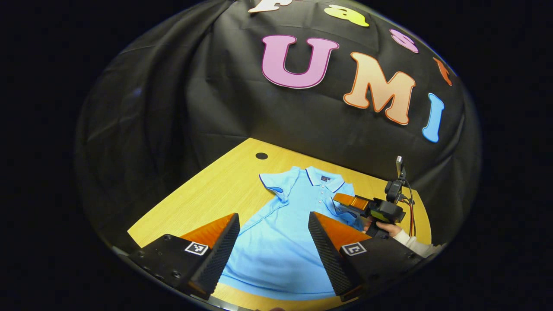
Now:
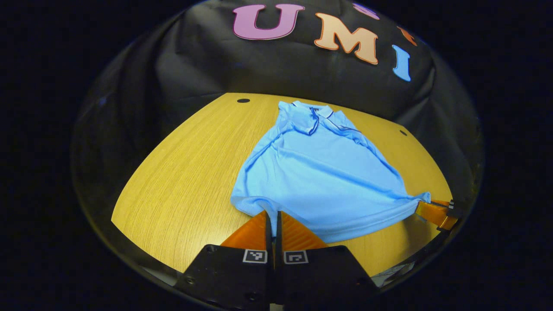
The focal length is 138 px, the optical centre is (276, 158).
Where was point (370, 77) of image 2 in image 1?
[395, 141]
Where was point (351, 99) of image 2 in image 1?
[368, 164]
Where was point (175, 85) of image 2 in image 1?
[202, 117]
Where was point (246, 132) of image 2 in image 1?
[251, 201]
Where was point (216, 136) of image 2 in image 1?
[226, 198]
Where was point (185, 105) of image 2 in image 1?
[210, 139]
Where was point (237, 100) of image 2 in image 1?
[256, 154]
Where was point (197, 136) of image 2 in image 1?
[211, 193]
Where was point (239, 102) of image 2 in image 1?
[257, 157]
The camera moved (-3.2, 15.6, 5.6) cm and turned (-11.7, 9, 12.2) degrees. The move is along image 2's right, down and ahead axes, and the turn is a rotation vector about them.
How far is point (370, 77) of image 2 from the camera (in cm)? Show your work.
Match in image 1: (395, 141)
Lens distortion: too large to triangulate
Depth by eye ~ 42.9 cm
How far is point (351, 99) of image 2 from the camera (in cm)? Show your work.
Match in image 1: (368, 164)
Lens distortion: too large to triangulate
Depth by eye ~ 54.6 cm
